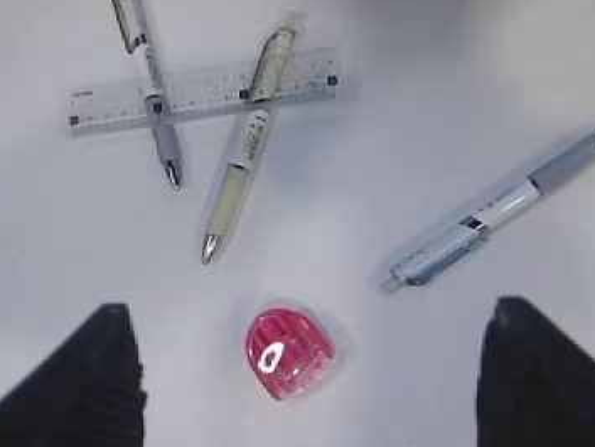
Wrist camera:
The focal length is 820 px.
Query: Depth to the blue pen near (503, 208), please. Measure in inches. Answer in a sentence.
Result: In this image, the depth of the blue pen near (503, 208) is roughly 16.2 in.
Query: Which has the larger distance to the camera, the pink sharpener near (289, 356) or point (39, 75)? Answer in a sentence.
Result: Of the two, the pink sharpener near (289, 356) and point (39, 75), the farther is point (39, 75).
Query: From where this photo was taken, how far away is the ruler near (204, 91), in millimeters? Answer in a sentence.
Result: In camera coordinates, the ruler near (204, 91) has a depth of 462 mm.
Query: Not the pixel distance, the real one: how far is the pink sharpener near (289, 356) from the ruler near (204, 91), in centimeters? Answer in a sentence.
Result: The direct distance between the pink sharpener near (289, 356) and the ruler near (204, 91) works out to 15.5 cm.
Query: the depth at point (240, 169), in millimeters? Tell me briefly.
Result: The depth of point (240, 169) is 446 mm.
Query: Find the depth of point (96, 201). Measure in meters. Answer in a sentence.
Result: From the viewpoint of this photo, point (96, 201) is 0.470 m away.
